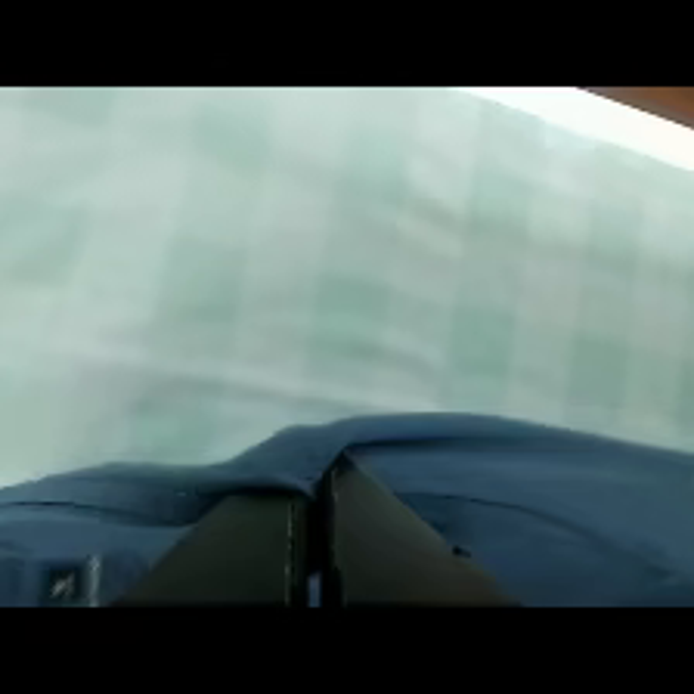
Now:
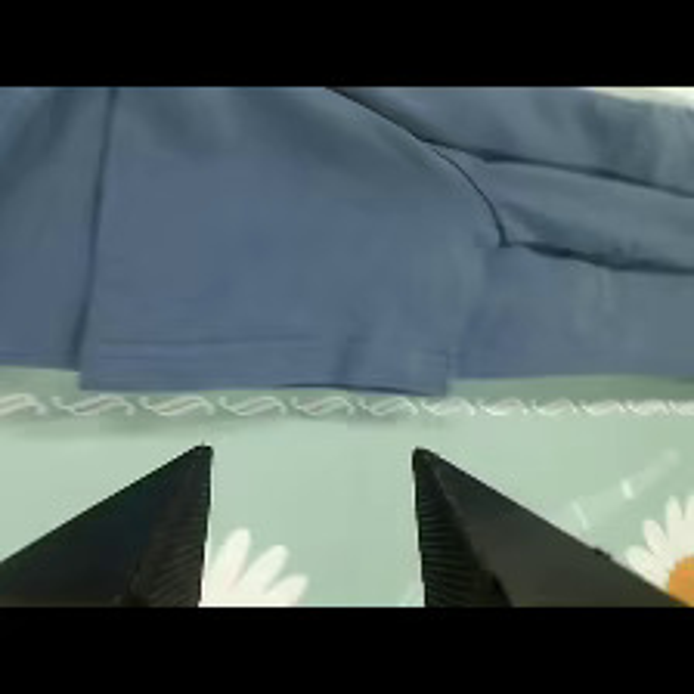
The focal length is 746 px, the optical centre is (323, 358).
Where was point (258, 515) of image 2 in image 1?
out of view
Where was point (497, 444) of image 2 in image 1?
out of view
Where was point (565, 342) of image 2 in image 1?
out of view
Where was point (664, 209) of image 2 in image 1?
out of view
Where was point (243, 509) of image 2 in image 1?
out of view
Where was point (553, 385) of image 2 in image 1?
out of view
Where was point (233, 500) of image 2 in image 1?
out of view
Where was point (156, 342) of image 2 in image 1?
out of view
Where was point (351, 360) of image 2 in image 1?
out of view
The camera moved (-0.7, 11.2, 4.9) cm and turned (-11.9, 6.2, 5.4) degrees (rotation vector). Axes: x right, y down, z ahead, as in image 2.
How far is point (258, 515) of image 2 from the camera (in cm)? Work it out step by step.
Same point in image 1: out of view, so can't triangulate
Estimated depth ≈ 34.4 cm
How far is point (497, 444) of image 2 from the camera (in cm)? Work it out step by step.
Same point in image 1: out of view, so can't triangulate
Estimated depth ≈ 39.7 cm
